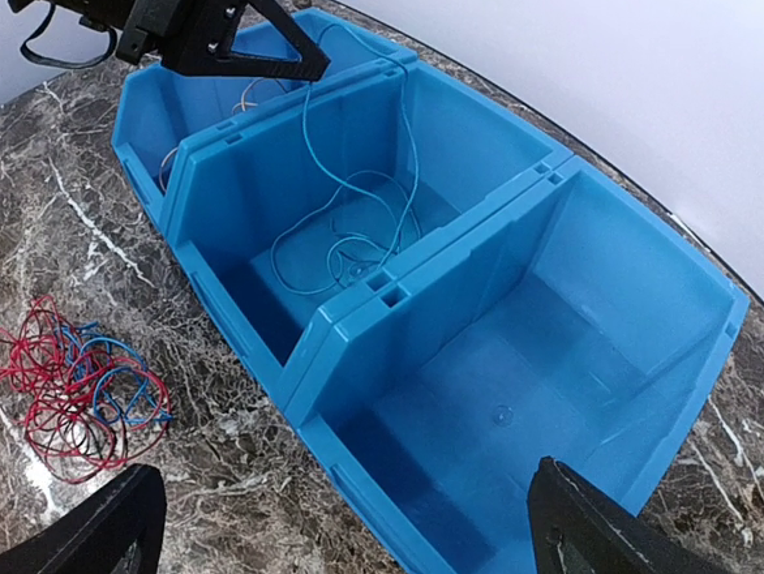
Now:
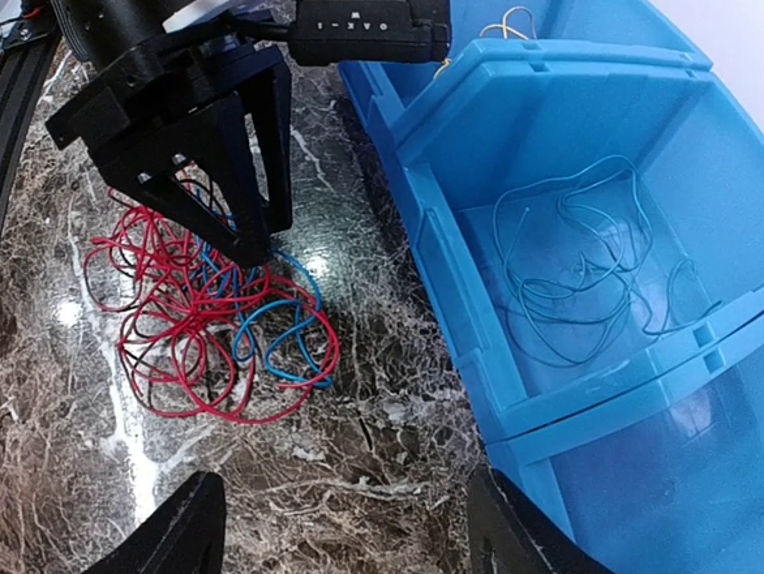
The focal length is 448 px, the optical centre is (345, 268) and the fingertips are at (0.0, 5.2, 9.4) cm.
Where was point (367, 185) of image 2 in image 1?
[174, 270]
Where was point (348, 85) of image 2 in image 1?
[138, 199]
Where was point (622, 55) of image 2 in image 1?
[312, 92]
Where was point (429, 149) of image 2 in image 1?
[183, 230]
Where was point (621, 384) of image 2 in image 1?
[316, 340]
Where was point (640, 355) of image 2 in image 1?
[317, 315]
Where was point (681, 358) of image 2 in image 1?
[355, 304]
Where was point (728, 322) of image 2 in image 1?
[410, 261]
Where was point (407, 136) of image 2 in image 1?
[168, 227]
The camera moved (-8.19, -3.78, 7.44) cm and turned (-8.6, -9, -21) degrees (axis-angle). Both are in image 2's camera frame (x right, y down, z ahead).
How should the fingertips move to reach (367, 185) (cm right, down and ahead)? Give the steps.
Match in image 1: (174, 270)
Lens distortion: too large to triangulate
Depth by eye ≈ 28.5 cm
Right of the camera = (x − centre x) × depth ÷ focal length = (367 − 345) × 28.5 ÷ 448 = 1.4 cm
Down from the camera = (y − centre y) × depth ÷ focal length = (185 − 268) × 28.5 ÷ 448 = -5.3 cm
Offset = (right, down, depth) − fingertips = (1.4, -5.3, 28.5) − (0.0, 5.2, 9.4) = (1.4, -10.5, 19.1) cm
If I closed now, would that point be between the fingertips? no
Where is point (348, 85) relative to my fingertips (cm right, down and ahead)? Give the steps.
Match in image 1: (138, 199)
Lens distortion: too large to triangulate
Depth by eye ≈ 28.7 cm
Right of the camera ≈ 0.2 cm
Down from the camera ≈ -12.4 cm
Offset = (right, down, depth) − fingertips = (0.2, -12.4, 28.7) − (0.0, 5.2, 9.4) = (0.2, -17.6, 19.3) cm
If I closed now, would that point be between the fingertips? no
